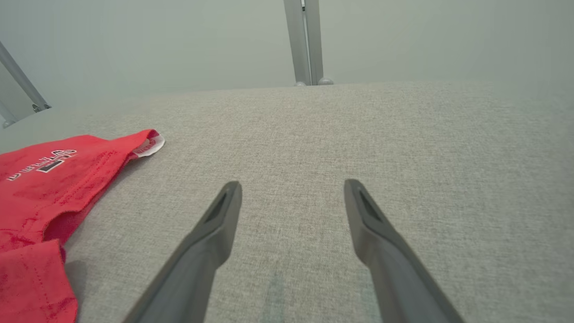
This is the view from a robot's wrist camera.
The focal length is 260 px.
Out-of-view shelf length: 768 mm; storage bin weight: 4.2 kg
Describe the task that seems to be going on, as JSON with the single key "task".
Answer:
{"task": "handling or folding a red cloth garment on a table"}
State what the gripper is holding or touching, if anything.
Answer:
Nothing; it is empty
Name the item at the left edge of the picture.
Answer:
A red piece of fabric or clothing
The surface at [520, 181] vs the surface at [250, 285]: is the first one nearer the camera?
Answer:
nope
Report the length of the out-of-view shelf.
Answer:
768 mm
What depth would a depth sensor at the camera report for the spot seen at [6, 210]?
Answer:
~16.9 centimetres
